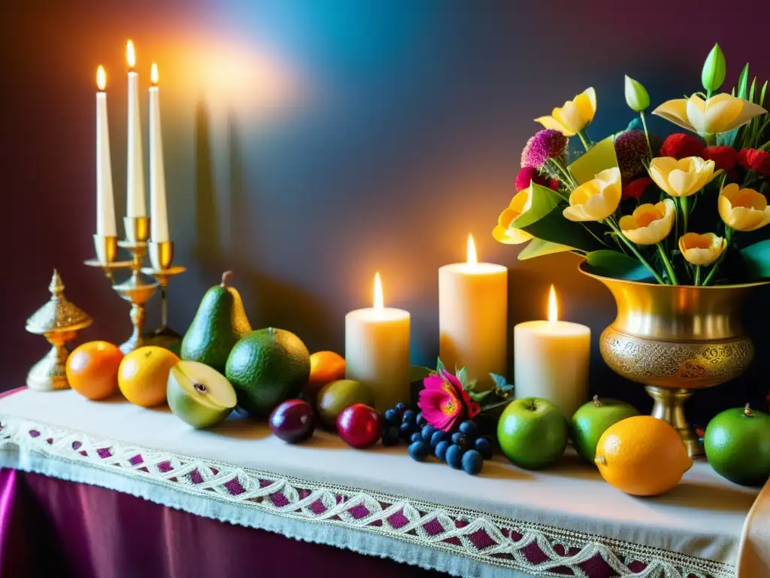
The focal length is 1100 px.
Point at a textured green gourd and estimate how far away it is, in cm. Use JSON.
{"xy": [216, 326], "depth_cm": 115.9}
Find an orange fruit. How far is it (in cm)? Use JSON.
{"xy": [642, 455], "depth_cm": 90.0}
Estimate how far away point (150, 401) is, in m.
1.148
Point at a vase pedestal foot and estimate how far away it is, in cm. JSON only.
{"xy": [675, 415], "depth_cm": 99.5}
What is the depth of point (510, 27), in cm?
111.7
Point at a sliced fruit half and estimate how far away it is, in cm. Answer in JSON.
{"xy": [199, 393], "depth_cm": 106.9}
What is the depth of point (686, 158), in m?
0.911
